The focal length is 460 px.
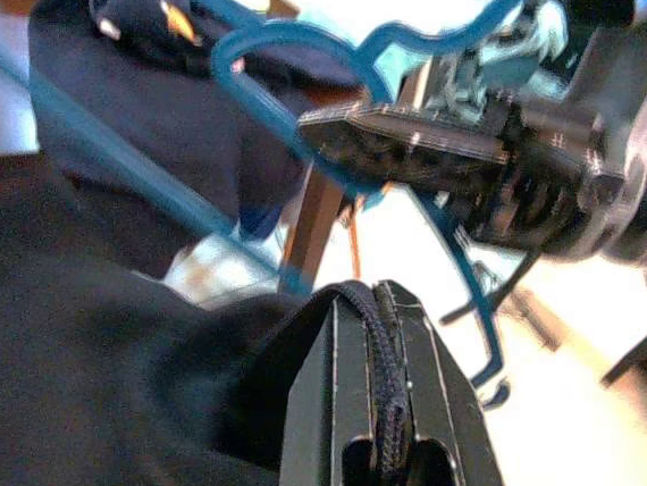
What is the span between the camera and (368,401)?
0.232 ft

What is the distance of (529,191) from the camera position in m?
0.157

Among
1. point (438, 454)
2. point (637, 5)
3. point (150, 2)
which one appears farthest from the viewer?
point (150, 2)

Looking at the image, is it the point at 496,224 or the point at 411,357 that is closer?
the point at 411,357

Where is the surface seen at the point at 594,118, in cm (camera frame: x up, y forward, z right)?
(4.1, 14.7, 8.9)

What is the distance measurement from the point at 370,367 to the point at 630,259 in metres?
0.154

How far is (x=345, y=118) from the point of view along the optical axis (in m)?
0.148

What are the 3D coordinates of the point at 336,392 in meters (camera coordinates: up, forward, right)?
(-0.023, 0.072, 0.002)

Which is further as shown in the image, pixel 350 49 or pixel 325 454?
pixel 350 49

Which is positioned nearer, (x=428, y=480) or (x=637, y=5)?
(x=428, y=480)

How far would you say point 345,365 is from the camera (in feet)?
0.256

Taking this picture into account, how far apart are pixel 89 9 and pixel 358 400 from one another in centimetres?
46.5

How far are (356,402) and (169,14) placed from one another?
371 millimetres

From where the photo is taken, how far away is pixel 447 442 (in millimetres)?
65

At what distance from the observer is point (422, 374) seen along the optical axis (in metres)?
0.076

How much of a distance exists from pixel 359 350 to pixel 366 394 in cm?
1.0

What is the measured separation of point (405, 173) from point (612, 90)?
3.17 inches

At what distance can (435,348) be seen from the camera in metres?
0.082

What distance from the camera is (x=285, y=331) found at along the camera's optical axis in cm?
11.1

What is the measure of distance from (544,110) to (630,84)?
0.035m

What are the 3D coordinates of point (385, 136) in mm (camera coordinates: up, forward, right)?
(34, 147, 20)

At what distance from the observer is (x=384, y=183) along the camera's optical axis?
0.531 ft

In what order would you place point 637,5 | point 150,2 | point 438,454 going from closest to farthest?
point 438,454 < point 637,5 < point 150,2
